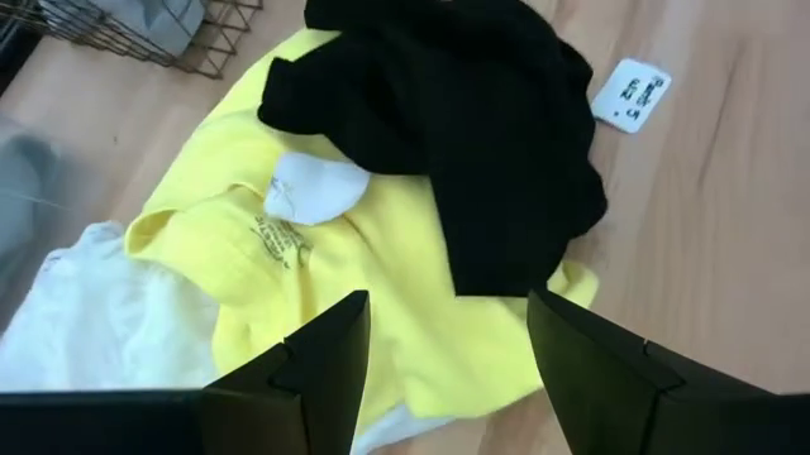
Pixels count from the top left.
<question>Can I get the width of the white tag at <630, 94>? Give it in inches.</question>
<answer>~1.4 inches</answer>
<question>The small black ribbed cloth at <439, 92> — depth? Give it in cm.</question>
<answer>~17.6 centimeters</answer>
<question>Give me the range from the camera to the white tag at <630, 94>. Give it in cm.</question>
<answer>~26.7 centimeters</answer>
